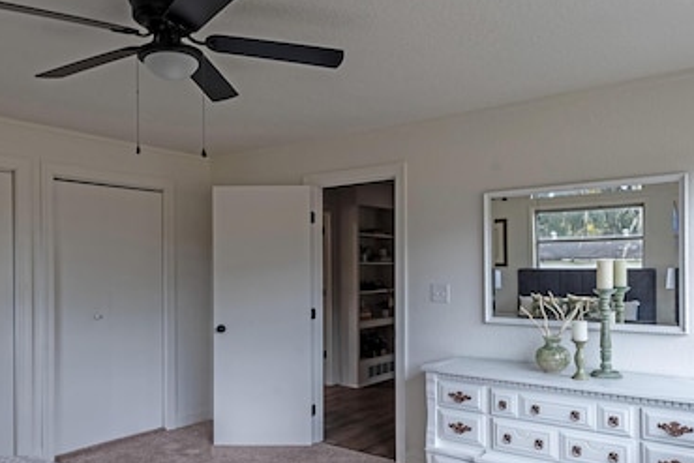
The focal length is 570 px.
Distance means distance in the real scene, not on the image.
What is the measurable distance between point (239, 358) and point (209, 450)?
67cm

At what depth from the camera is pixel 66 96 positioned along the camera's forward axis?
3.20 meters

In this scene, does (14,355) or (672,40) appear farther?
(14,355)

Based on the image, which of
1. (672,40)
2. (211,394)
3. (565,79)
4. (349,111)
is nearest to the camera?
(672,40)

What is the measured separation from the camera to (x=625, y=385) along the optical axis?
259 cm

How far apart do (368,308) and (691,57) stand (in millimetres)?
4314

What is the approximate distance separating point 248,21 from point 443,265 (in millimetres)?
1944

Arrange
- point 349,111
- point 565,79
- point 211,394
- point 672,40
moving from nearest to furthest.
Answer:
point 672,40 → point 565,79 → point 349,111 → point 211,394

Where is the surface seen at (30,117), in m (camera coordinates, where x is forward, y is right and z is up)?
(3.64, -1.98, 0.71)

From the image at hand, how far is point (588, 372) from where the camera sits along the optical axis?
289 centimetres

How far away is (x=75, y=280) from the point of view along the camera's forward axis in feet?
13.1

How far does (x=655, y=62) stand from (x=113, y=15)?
7.72 feet

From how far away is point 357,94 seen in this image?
10.4 ft

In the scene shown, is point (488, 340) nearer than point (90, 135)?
Yes

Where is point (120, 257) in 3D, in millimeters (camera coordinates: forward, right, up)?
(4268, -1691, -205)

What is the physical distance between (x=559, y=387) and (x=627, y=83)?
158 cm

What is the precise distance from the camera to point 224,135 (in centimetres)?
418

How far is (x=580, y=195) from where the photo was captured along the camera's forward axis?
3071 millimetres

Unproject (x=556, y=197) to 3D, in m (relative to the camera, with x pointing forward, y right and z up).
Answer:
(3.16, 1.15, 0.18)

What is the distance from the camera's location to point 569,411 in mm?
2628

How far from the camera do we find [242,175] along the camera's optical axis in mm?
4742

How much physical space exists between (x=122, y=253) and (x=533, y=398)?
3091mm

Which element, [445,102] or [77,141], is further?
[77,141]
